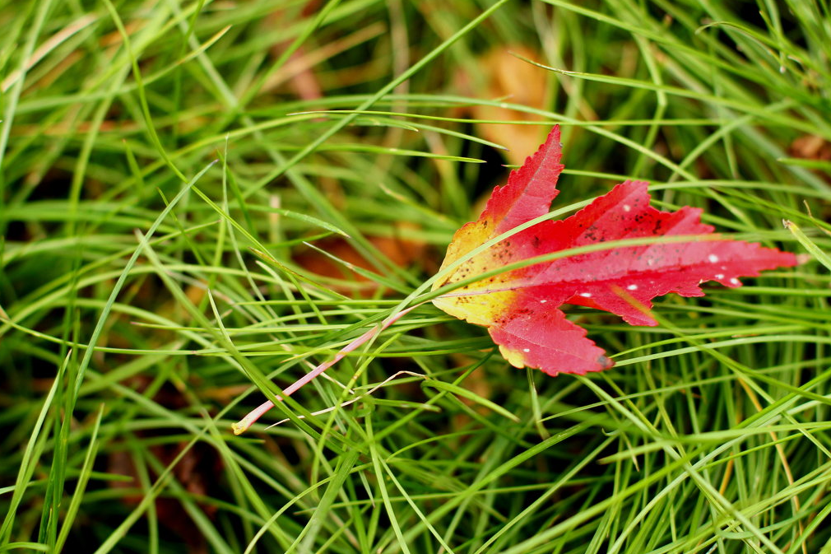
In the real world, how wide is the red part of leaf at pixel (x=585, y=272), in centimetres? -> 4.2 cm.
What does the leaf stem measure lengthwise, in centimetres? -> 4.0 cm.
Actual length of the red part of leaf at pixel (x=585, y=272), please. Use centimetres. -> 6.1 cm.
